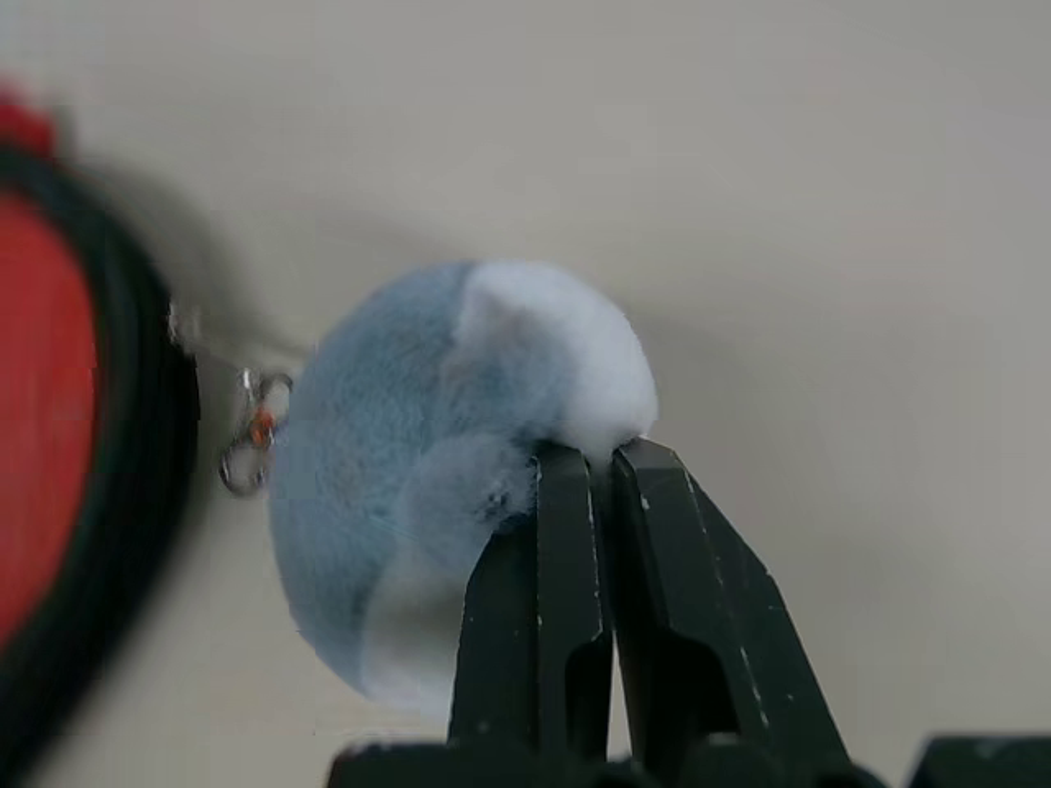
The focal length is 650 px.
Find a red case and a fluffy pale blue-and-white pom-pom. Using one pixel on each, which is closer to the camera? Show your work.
Red case: pixel (50, 460), depth ≈ 15.2 cm
Fluffy pale blue-and-white pom-pom: pixel (444, 476), depth ≈ 8.6 cm
Depths: 8.6 < 15.2
Answer: fluffy pale blue-and-white pom-pom
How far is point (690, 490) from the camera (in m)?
0.076
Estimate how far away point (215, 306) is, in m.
0.171
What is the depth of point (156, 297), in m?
0.164
